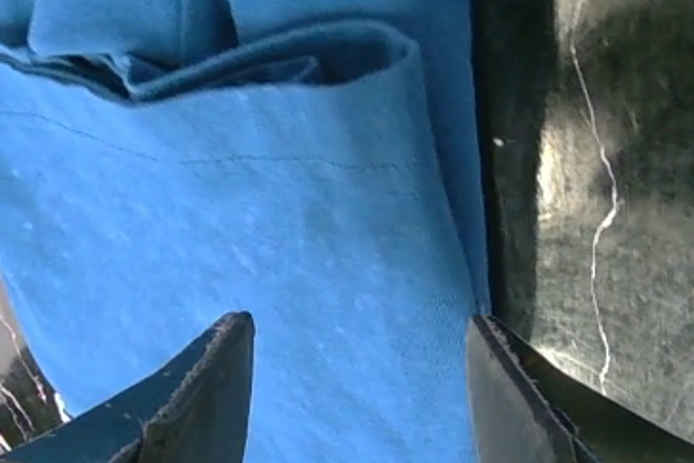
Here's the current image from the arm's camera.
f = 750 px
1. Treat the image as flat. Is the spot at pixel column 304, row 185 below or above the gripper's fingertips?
above
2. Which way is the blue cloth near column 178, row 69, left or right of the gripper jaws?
left
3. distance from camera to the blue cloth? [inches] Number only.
6.8
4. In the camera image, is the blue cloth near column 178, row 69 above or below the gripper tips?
above
